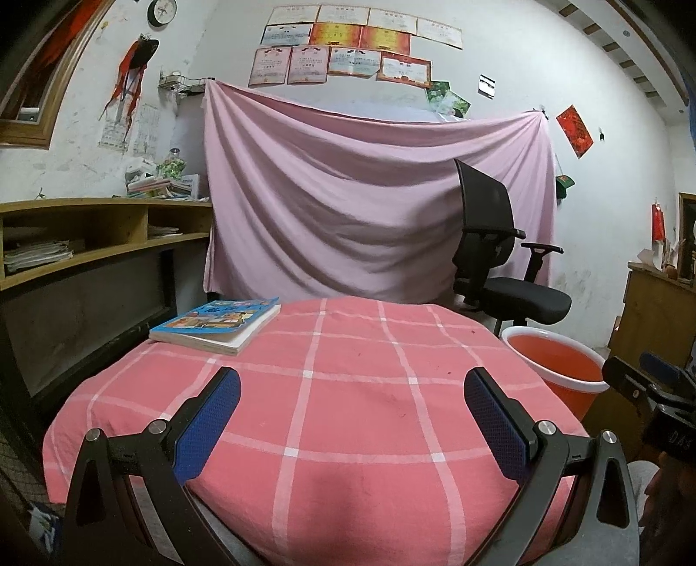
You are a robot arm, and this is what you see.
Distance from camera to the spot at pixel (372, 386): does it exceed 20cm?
Yes.
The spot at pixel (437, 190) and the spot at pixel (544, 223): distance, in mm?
Around 677mm.
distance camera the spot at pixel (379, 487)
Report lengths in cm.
Looks like 13.5cm.
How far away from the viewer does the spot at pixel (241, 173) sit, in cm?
The spot at pixel (241, 173) sits about 101.1cm away.
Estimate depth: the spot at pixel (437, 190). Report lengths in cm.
That's 113.0cm.
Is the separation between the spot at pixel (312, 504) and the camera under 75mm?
No.
